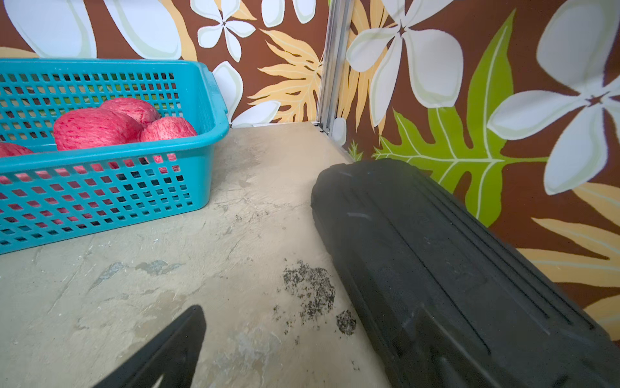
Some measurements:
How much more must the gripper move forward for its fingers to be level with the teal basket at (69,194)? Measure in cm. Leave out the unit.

10.4

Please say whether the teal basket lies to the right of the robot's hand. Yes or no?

no

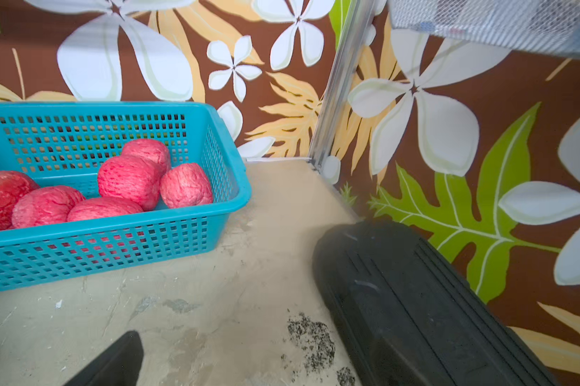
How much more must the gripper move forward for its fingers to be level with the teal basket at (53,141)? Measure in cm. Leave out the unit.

30.4

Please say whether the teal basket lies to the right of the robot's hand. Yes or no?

no

